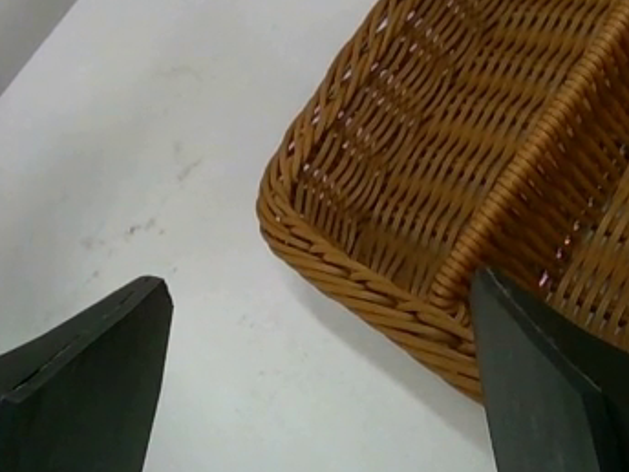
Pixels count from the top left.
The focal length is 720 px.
Query: Q: distance between the surface at (216,167) and the surface at (511,397)? I need it in centimeters.
Result: About 32.1 cm
Query: What distance separates the surface at (278,460) from the camera? I need it in centimeters.
Result: About 31.3 cm
Query: The surface at (216,167) — depth? I need it in centimeters.
Result: About 41.9 cm
